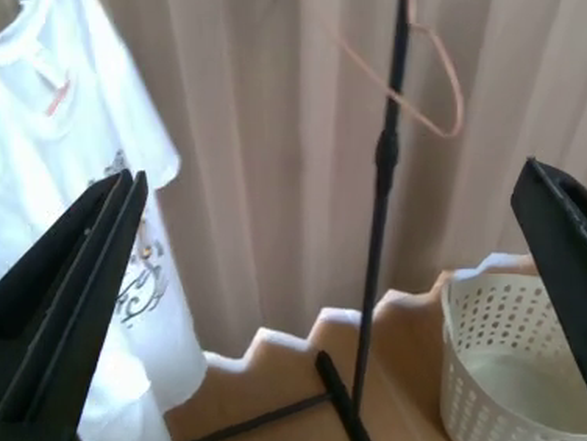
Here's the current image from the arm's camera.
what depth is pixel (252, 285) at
1270 millimetres
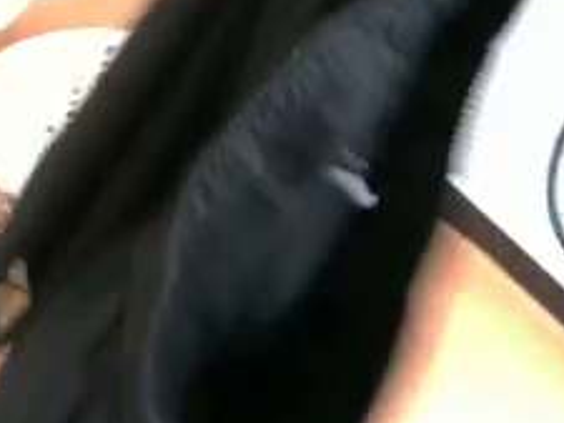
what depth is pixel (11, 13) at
1549 millimetres
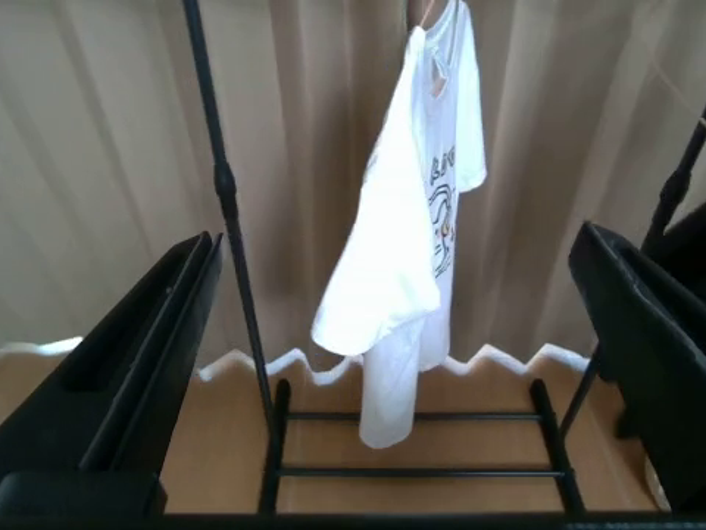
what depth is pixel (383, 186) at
512 millimetres
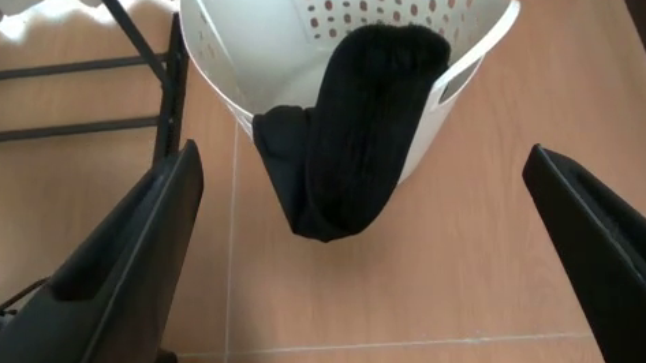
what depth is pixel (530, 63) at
888 millimetres
